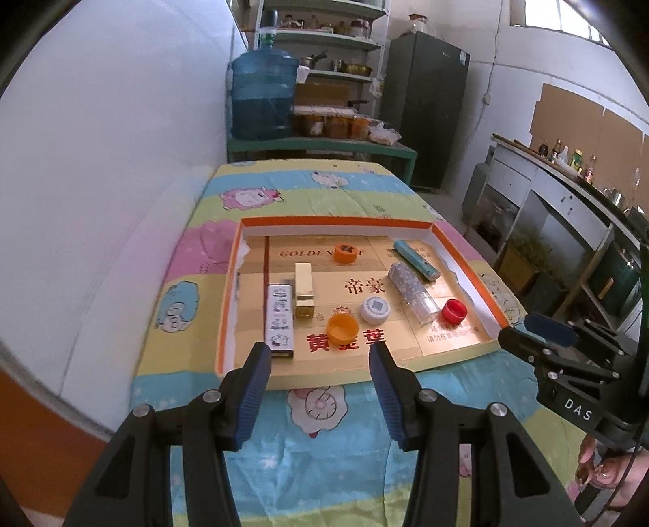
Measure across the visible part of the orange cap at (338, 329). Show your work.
True size ≈ 3.1 cm
Opposite edges: (326, 329), (358, 329)
Size in pixels = 358 − 326 = 32 px
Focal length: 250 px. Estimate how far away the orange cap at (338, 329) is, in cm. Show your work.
Depth = focal length × true size ÷ size in pixels = 250 × 3.1 ÷ 32 = 24.2 cm
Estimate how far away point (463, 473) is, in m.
0.123
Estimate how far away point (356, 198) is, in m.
0.485
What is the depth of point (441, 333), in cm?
24.8
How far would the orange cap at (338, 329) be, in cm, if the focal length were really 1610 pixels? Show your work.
Depth = focal length × true size ÷ size in pixels = 1610 × 3.1 ÷ 32 = 156.0 cm
